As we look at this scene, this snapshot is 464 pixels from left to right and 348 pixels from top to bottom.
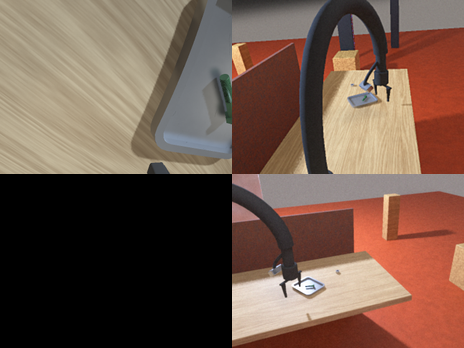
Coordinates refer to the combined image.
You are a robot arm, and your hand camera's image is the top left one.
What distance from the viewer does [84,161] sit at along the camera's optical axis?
163 mm

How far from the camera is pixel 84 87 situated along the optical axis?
0.451 ft

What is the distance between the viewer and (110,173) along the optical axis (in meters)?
0.17

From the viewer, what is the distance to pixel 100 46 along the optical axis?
0.13 m

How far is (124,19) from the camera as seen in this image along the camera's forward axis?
4.92 inches

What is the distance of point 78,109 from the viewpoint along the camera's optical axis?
5.62 inches

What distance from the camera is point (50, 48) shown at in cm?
12.3

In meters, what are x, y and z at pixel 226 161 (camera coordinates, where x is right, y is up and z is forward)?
(0.122, -0.073, 0.200)

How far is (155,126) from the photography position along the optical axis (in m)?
0.15

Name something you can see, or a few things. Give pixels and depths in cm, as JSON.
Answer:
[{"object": "tray", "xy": [230, 51], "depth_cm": 14.4}, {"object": "bolt", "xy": [229, 100], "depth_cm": 15.1}]
